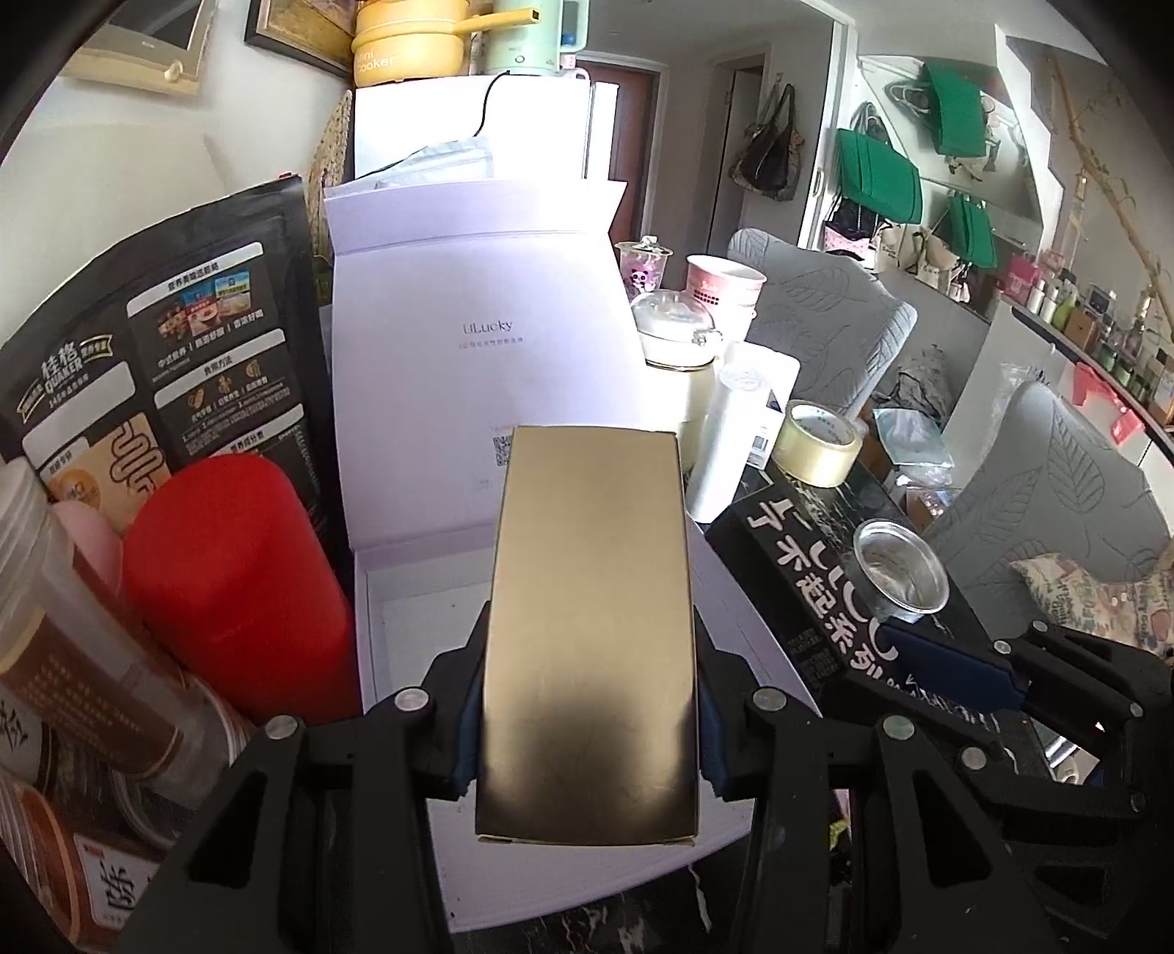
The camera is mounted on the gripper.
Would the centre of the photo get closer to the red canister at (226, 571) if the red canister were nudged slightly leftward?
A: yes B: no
B
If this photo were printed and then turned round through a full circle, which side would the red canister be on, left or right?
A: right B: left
B
